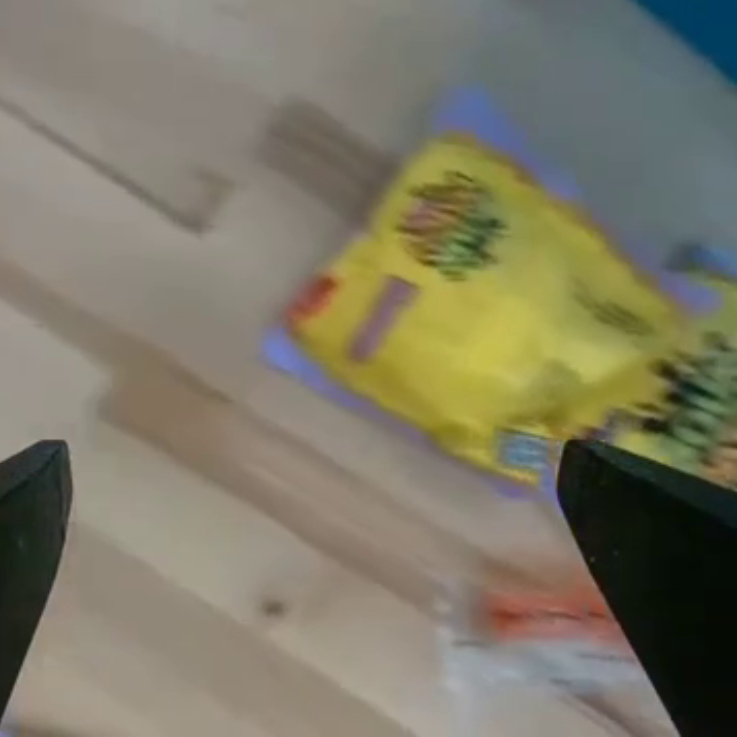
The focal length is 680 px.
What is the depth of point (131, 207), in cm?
17.7
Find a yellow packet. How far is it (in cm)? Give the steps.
Location: (477, 312)
Edge pixels: (370, 223), (577, 394)
Size in pixels = √((577 − 370)² + (394 − 223)²) = 268 px
Physical size ≈ 6.6 cm
Distance = focal length × physical size ÷ size in pixels = 680 × 6.6 ÷ 268 = 16.7 cm
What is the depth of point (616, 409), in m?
0.167
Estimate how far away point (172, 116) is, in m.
0.172
